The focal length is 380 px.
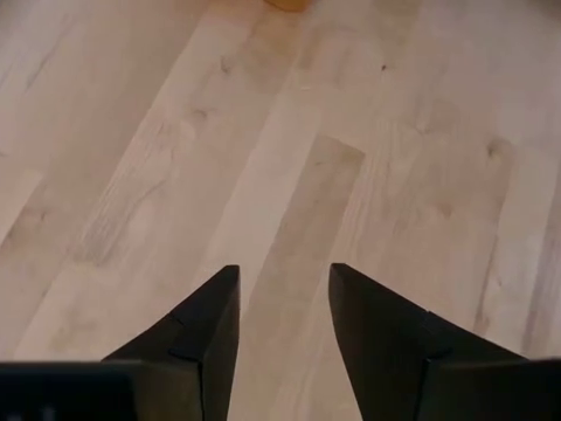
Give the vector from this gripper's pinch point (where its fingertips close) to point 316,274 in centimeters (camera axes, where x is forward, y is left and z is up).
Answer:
(20.4, -2.7, -3.2)

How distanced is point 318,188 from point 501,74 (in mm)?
237

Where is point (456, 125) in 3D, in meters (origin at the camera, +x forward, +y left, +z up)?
(0.375, -0.167, 0.081)

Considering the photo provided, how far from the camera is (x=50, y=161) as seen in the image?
286 mm

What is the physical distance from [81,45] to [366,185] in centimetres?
27.5

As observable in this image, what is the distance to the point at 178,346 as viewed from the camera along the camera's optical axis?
5.9 cm

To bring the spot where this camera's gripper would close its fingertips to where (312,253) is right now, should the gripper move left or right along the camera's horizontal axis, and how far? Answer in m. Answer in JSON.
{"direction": "right", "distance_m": 0.024}

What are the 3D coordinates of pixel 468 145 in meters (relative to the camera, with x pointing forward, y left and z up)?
(0.373, -0.177, 0.062)

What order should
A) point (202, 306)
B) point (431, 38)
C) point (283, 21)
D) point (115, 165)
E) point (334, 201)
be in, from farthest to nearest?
1. point (431, 38)
2. point (283, 21)
3. point (334, 201)
4. point (115, 165)
5. point (202, 306)

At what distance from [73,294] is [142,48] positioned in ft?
0.701

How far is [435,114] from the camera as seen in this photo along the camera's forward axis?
14.68 inches

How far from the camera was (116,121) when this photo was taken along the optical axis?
0.998 feet

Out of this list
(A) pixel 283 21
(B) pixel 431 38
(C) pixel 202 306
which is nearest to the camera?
(C) pixel 202 306

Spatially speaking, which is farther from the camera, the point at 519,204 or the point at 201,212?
the point at 519,204

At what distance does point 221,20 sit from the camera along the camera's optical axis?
0.345m

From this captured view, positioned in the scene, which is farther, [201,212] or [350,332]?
[201,212]

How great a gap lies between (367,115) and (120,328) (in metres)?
0.278

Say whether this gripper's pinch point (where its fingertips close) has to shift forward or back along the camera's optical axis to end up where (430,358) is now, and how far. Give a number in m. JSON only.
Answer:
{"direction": "back", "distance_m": 0.052}

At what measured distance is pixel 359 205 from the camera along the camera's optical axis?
33.5cm

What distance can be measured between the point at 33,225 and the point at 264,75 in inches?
9.04

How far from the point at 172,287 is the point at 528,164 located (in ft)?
1.158

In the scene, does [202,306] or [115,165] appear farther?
[115,165]

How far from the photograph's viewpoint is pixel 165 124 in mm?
313

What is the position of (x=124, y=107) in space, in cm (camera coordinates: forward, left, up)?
(30.8, 13.1, 8.7)

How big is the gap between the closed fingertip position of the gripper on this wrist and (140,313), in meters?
0.207

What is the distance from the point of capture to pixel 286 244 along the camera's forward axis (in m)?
0.314

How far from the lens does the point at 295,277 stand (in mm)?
309
